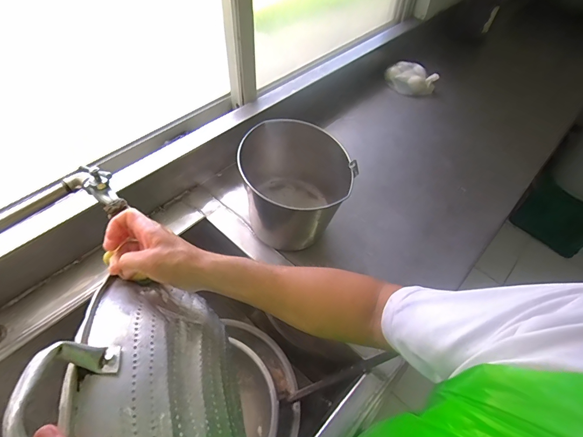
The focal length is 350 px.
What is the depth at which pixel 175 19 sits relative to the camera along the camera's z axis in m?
0.793

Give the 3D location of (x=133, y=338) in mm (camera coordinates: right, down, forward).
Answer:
(-170, 130, 384)

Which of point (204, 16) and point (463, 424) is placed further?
point (204, 16)

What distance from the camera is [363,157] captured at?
917 millimetres

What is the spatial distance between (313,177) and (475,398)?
57.5 cm

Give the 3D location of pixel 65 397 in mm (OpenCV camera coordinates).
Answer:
(-205, 162, 324)

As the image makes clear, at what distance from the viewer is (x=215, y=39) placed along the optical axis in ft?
2.706

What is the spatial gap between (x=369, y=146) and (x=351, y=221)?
25.1 cm

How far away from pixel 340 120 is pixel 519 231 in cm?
141.1

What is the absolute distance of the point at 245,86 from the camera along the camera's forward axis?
876 millimetres

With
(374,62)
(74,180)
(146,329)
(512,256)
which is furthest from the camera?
(512,256)

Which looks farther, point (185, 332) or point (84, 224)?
point (84, 224)

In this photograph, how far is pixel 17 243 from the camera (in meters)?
0.680

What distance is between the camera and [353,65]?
1032mm

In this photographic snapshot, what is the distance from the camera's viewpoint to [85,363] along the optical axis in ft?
1.110

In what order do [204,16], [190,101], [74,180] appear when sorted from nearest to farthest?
[74,180] → [204,16] → [190,101]

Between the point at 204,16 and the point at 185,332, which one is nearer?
the point at 185,332

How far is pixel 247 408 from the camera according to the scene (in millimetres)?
838

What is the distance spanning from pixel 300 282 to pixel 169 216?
0.455 m

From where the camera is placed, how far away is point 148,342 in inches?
15.30

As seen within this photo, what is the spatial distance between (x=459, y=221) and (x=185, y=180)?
69.1cm

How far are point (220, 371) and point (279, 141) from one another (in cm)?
45.5

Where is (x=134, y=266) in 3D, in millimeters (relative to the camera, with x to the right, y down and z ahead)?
(-180, 55, 410)
